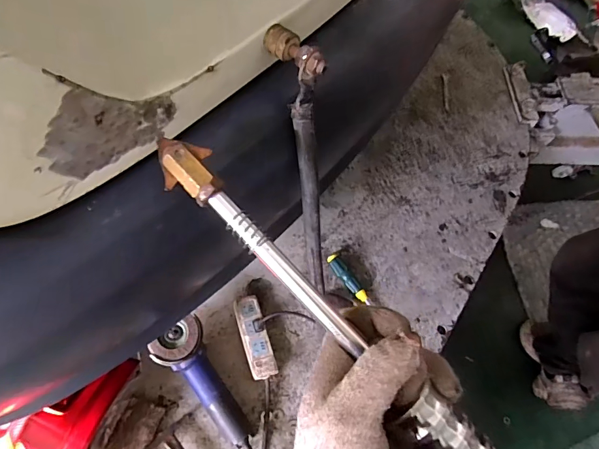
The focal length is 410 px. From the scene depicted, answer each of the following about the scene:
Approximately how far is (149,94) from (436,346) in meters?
0.826

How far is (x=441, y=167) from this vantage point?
113.1 centimetres

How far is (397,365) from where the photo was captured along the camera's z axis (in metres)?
0.241

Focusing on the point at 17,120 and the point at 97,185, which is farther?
the point at 97,185

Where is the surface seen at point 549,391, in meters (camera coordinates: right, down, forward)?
(0.733, 0.493, 1.226)

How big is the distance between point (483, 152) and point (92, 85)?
44.43 inches

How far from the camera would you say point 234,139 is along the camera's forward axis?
0.356 m

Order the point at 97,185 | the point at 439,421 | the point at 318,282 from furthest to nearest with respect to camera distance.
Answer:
1. the point at 318,282
2. the point at 97,185
3. the point at 439,421

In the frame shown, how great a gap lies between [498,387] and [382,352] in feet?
4.523

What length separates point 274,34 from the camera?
33.8 cm

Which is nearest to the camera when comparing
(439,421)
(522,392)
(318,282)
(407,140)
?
(439,421)

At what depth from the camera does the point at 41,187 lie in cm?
26.7

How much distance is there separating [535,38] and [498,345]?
1.659 metres

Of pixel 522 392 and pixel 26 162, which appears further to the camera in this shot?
pixel 522 392

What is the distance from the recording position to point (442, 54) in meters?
1.360

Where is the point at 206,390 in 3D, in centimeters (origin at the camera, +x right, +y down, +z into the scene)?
(-17.9, 31.8, 77.2)

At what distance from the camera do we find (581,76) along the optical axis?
1300 mm

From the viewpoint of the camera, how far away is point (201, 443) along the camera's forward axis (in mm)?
788

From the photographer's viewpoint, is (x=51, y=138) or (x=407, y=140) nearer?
(x=51, y=138)

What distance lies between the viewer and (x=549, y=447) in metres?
1.310

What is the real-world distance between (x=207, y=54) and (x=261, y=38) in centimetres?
5.3

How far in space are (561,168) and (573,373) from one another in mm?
704

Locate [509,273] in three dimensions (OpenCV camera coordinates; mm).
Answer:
(787, 185, 1556)
